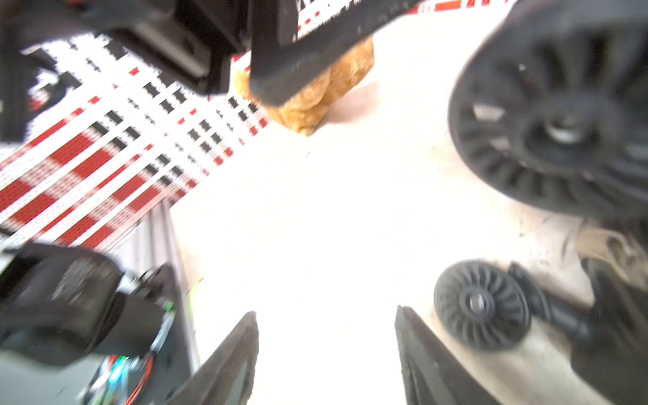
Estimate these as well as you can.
Is the wheel at column 480, row 302 beyond where the jaws end up after a 3.9 in advance along their pointing direction? -> No.
How far is the wheel at column 480, row 302 displaced sideways from the gripper fingers? Use a full sentence. -> Lining my fingers up with the wheel at column 480, row 302 takes a sideways move of 4.5 in to the right.
